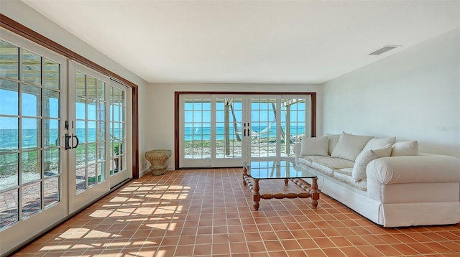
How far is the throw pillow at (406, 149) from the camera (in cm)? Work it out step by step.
Endpoints: (392, 149), (418, 148)
Real size ≈ 32.3 cm
Size in pixels = √((418 - 392)² + (149 - 148)²) = 26 px
Focal length ≈ 220 px
Distance = focal length · real size / size in pixels = 220 · 32.3 / 26 = 273.3 cm
